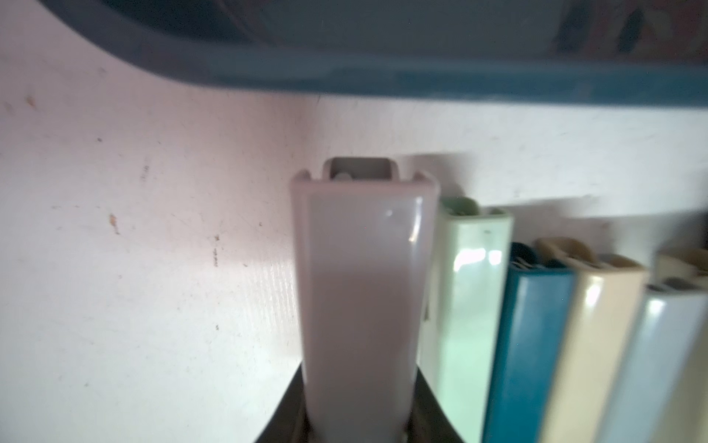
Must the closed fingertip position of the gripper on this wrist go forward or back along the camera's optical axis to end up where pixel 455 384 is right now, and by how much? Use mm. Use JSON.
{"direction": "forward", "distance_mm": 23}

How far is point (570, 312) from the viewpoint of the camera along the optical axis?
0.108 metres

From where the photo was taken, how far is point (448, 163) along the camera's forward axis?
122 millimetres

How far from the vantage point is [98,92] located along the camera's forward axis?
0.116 meters

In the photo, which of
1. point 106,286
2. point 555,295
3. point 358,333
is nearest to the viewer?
point 358,333

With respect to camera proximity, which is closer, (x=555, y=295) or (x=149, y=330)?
(x=555, y=295)

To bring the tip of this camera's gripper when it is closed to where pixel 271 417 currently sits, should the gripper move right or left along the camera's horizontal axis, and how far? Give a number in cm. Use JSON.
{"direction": "left", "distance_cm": 2.1}

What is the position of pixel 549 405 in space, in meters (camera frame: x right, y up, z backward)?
(0.096, -0.086, -0.121)

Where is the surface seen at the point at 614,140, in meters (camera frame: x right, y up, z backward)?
(0.124, 0.035, -0.117)

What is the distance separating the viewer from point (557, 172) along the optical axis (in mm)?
122

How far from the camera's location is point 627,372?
117 millimetres

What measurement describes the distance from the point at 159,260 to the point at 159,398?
9.2 cm

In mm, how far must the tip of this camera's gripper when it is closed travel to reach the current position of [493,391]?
78

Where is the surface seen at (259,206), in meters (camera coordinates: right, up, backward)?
(-0.049, 0.006, -0.129)

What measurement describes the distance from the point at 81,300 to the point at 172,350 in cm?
5.7

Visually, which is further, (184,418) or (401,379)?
(184,418)

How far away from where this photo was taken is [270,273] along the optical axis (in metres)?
0.139

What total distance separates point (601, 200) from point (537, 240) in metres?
0.035

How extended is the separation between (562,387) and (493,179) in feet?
0.321

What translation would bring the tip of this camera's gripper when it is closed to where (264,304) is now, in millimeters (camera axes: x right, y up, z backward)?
(-52, 4, -48)

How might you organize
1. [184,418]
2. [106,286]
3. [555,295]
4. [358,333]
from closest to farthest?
[358,333] → [555,295] → [106,286] → [184,418]

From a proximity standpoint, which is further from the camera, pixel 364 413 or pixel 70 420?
pixel 70 420

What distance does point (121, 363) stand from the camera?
0.153 metres

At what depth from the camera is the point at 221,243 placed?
0.134m

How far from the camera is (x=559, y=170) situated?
4.78 inches

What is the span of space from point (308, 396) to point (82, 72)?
163mm

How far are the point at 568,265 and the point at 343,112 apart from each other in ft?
0.395
